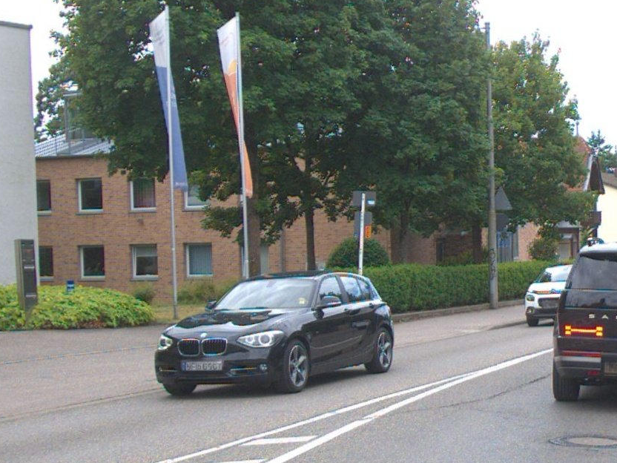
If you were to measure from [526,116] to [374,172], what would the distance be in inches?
571

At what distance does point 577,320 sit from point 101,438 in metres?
4.76

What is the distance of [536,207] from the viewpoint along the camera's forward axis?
162 ft

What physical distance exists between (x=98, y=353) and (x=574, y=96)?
110 feet

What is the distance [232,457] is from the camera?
952 centimetres

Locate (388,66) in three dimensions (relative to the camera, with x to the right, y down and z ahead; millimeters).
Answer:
(2360, -4585, 35152)

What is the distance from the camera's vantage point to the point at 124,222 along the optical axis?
5756cm

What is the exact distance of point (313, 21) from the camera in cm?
3348

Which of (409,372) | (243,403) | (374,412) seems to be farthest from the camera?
(409,372)

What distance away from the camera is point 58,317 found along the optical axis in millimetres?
25455

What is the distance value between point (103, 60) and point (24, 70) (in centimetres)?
303

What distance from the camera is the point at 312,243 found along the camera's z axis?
43.7m

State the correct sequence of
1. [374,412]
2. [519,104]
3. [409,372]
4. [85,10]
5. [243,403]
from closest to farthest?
[374,412] < [243,403] < [409,372] < [85,10] < [519,104]

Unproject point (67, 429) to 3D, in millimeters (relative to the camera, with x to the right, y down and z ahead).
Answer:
(-2327, 1847, 12021)

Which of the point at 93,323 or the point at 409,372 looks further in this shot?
the point at 93,323

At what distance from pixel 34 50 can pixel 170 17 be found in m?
5.40

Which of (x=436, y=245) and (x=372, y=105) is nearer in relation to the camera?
(x=372, y=105)

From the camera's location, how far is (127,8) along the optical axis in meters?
32.4

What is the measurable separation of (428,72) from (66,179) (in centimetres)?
2746

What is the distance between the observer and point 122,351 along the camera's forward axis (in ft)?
74.5

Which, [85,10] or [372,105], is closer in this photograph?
[85,10]

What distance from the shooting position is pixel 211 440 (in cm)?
1062

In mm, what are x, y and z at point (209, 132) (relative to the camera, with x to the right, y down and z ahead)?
(-2771, -2678, 34901)
